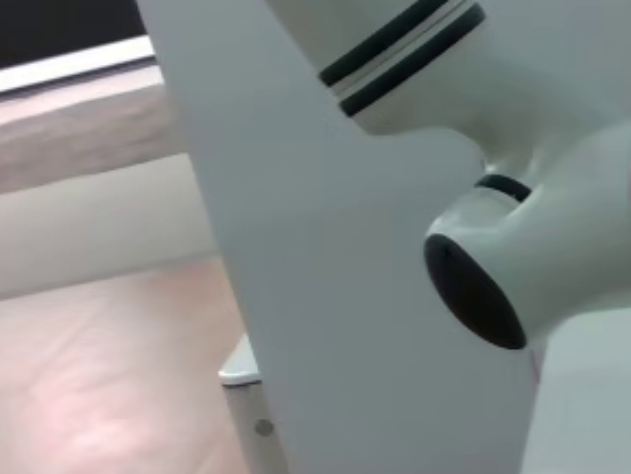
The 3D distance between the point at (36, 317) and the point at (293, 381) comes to 2.3m.
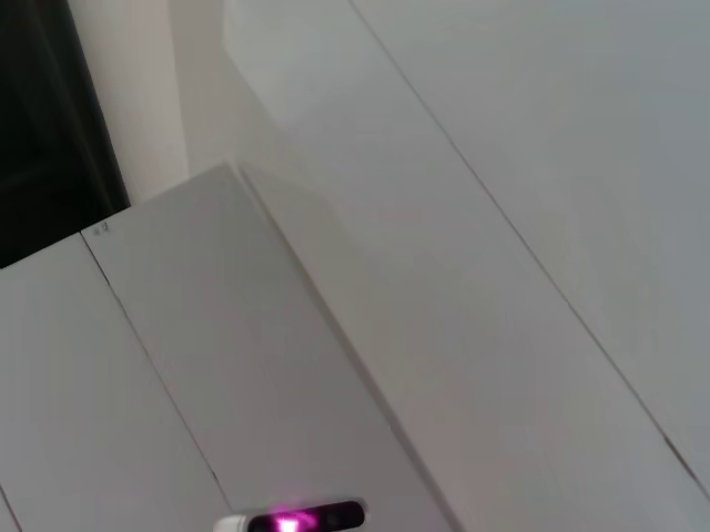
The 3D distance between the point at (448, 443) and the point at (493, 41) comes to 0.8m.
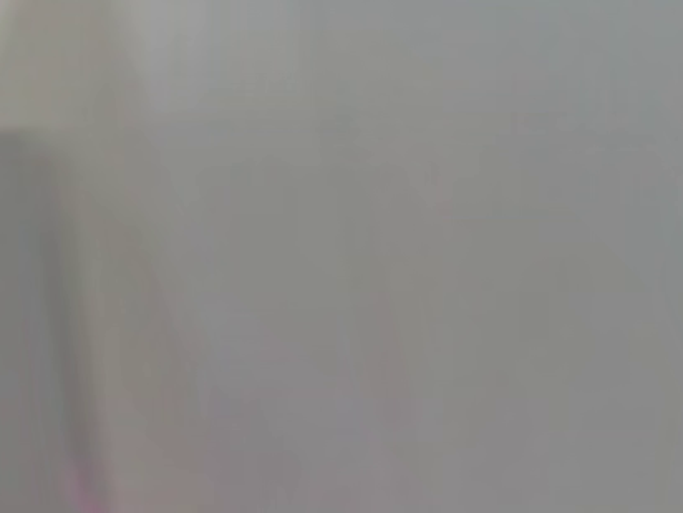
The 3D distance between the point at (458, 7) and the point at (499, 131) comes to 0.1m.
